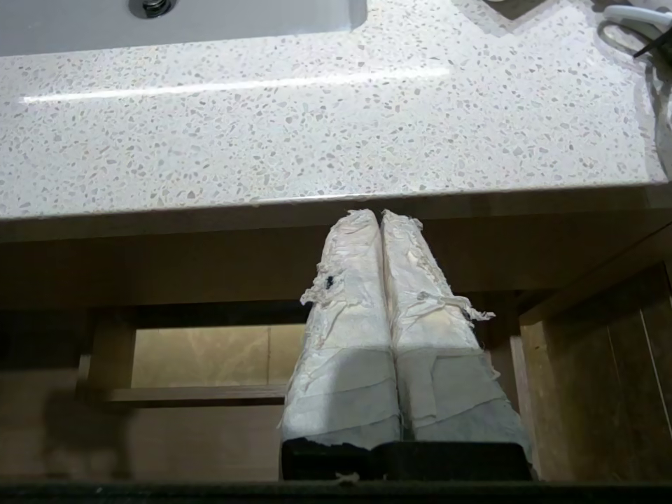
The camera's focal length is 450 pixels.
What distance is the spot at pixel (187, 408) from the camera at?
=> 734 mm
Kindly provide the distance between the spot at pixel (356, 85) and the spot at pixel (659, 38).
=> 175 mm
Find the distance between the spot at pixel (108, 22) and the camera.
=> 497 mm
